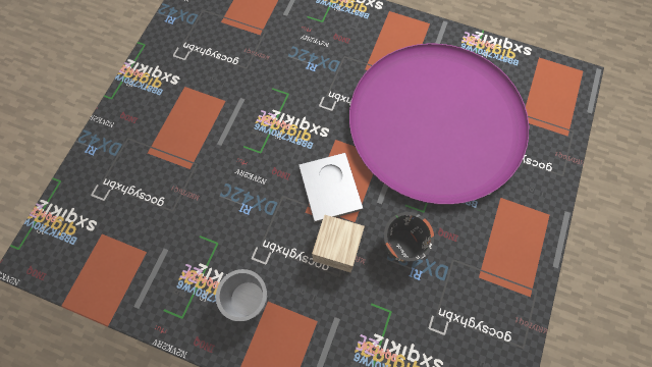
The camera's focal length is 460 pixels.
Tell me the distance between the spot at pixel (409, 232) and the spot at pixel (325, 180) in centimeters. 15
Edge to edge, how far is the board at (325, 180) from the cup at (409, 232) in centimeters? 5
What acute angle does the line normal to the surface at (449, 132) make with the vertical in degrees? 0
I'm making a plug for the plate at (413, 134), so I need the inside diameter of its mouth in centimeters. 28
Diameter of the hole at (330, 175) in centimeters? 4
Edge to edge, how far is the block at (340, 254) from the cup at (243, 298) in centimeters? 7
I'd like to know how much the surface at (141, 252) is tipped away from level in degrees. 0
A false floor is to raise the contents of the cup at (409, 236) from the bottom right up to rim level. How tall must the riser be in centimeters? 5
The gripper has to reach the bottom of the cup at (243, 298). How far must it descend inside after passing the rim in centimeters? 5
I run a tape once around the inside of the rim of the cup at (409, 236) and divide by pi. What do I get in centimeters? 6
